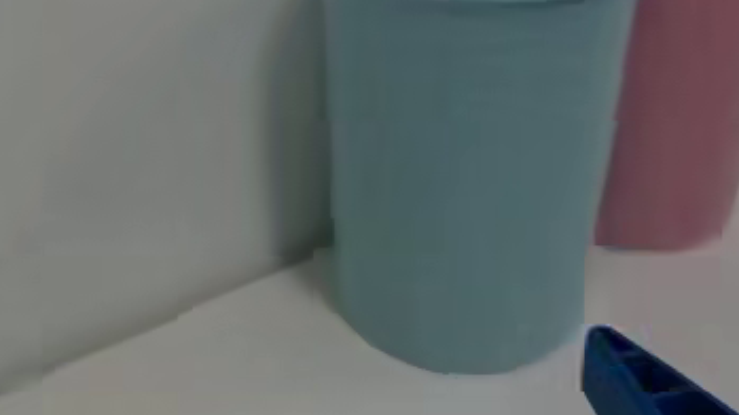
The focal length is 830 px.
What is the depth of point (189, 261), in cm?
52.1
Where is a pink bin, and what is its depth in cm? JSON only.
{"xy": [708, 28], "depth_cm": 47.7}
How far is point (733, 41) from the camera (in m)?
0.486
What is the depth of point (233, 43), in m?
0.477
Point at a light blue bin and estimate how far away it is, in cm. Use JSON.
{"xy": [475, 89], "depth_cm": 37.6}
